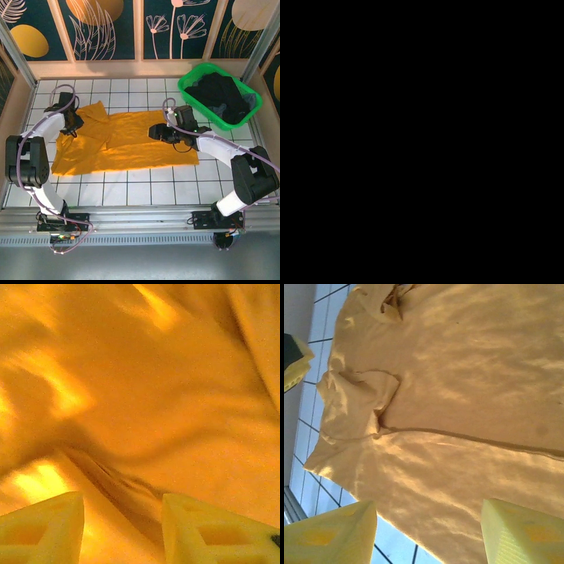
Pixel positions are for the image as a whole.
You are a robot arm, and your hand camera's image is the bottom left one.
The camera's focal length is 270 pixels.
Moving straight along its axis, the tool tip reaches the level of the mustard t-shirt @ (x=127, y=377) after 7.6 cm.
